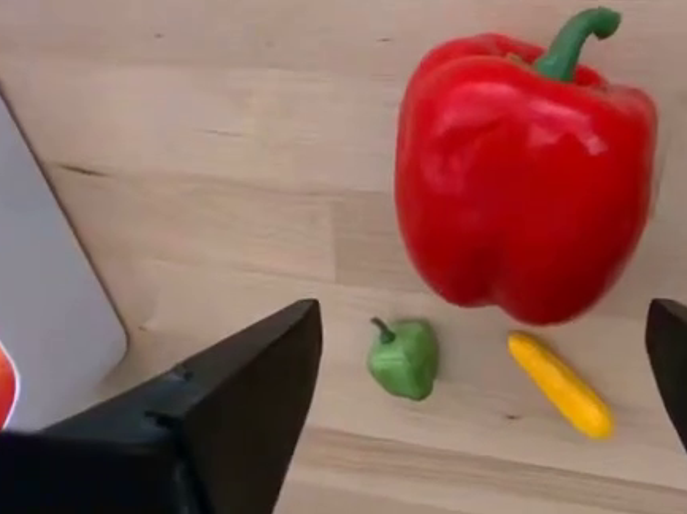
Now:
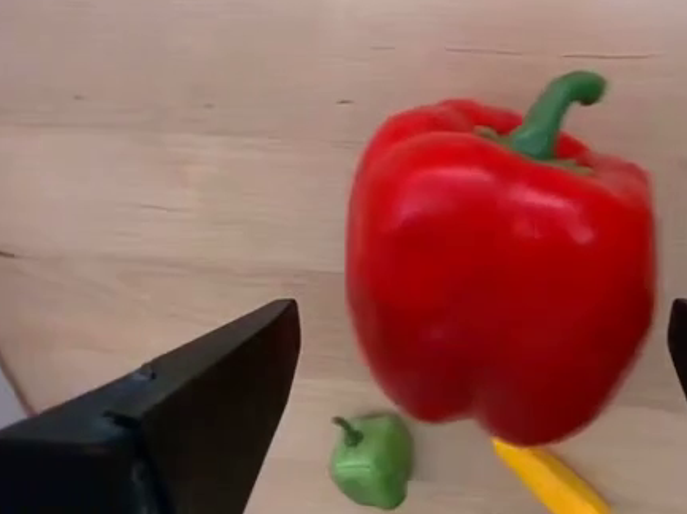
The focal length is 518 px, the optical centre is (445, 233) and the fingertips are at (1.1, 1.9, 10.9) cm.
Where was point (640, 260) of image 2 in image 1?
[637, 165]
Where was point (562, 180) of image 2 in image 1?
[576, 94]
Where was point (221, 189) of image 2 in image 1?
[276, 117]
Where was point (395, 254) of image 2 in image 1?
[438, 159]
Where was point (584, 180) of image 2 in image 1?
[595, 95]
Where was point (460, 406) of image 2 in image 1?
[486, 292]
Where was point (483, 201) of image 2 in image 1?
[510, 110]
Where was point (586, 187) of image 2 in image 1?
[596, 101]
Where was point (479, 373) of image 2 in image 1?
[502, 263]
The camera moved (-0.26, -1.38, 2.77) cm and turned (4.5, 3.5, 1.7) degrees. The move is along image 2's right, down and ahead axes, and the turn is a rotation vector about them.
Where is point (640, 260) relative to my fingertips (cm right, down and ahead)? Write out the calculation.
Match in image 1: (637, 165)
Lens distortion: small
Corrected for the turn = (637, 165) rotated by (-4.5, -3.5, -1.7) degrees = (599, 202)
Shift in y = 202 - 260 = -58 px
Pixels from centre = 202 - 233 = -31 px
Depth = (focal length * move down - pixels from centre * move ahead) / shift = (518 * (-1.38) - (-31) * 2.77) / (-58) = (-714.84 - (-85.87)) / (-58) = -628.97 / (-58) = 10.8 cm
Right of the camera = (x - centre x) * depth / focal length = (640 - 445) * 10.8 / 518 = 4.1 cm
Down from the camera = (y - centre y) * depth / focal length = (260 - 233) * 10.8 / 518 = 0.6 cm
From the fingertips = (right, down, depth) - fingertips = (4.1, 0.6, 10.8) - (1.1, 1.9, 10.9) = (3.0, -1.3, -0.1) cm
If I closed now, would that point be between the fingertips? maybe
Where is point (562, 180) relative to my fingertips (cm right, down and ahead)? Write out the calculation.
Match in image 1: (576, 94)
Lens distortion: small
Corrected for the turn = (576, 94) rotated by (-4.5, -3.5, -1.7) degrees = (537, 135)
Shift in y = 135 - 180 = -45 px
Pixels from centre = 135 - 233 = -98 px
Depth = (focal length * move down - pixels from centre * move ahead) / shift = (518 * (-1.38) - (-98) * 2.77) / (-45) = (-714.84 - (-271.46)) / (-45) = -443.38 / (-45) = 9.9 cm
Right of the camera = (x - centre x) * depth / focal length = (562 - 445) * 9.9 / 518 = 2.2 cm
Down from the camera = (y - centre y) * depth / focal length = (180 - 233) * 9.9 / 518 = -1.0 cm
From the fingertips = (right, down, depth) - fingertips = (2.2, -1.0, 9.9) - (1.1, 1.9, 10.9) = (1.1, -2.9, -1.0) cm
If I closed now, would that point be between the fingertips? no
